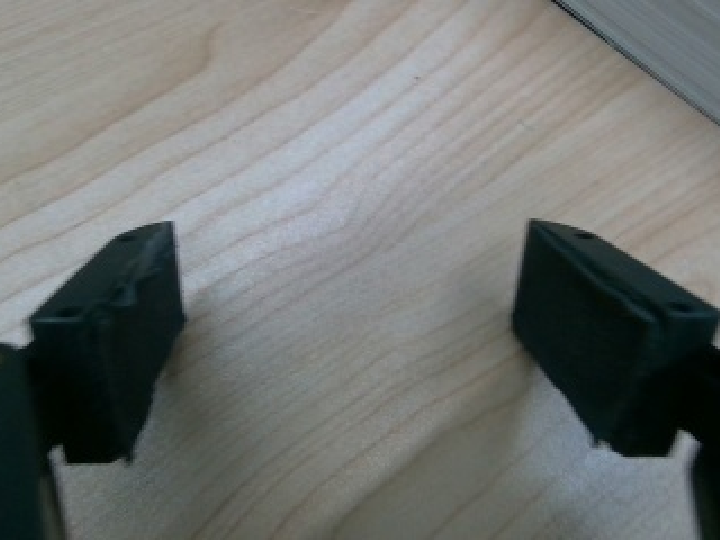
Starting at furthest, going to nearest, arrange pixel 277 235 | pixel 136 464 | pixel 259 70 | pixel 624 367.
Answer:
1. pixel 259 70
2. pixel 277 235
3. pixel 136 464
4. pixel 624 367

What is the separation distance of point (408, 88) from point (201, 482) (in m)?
0.110

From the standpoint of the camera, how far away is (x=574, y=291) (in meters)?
0.078

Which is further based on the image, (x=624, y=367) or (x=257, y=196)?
(x=257, y=196)

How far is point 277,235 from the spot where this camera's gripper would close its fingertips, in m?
0.016

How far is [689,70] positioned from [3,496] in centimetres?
17.4

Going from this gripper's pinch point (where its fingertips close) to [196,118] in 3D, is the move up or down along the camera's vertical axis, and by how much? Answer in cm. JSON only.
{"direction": "up", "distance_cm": 3.5}

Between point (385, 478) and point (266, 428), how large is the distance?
2.5 cm

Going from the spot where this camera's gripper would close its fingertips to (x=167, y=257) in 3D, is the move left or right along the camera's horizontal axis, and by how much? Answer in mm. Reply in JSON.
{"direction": "left", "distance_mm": 29}

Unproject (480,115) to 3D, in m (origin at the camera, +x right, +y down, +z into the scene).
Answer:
(0.032, -0.041, 0.133)

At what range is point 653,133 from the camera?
0.135 m

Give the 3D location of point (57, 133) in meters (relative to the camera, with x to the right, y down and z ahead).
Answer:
(-0.078, -0.035, 0.119)

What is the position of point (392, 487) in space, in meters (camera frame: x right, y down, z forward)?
(0.006, 0.041, 0.093)

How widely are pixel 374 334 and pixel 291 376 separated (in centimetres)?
2.0

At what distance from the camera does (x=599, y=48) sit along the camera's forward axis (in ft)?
0.484

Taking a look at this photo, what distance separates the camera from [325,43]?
14.0cm

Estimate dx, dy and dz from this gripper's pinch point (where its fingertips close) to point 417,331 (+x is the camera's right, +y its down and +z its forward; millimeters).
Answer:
(17, 18, -1)

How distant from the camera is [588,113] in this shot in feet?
0.448

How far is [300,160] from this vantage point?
0.122 metres

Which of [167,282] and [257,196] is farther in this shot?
[257,196]

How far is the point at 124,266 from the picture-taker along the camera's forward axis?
73 mm

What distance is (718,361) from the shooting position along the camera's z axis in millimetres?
68

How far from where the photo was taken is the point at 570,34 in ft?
0.489

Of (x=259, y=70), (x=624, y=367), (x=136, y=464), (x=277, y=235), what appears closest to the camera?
(x=624, y=367)

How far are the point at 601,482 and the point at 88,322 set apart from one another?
9.6cm

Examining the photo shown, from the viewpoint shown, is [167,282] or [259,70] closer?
[167,282]

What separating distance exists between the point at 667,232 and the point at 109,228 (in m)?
0.133
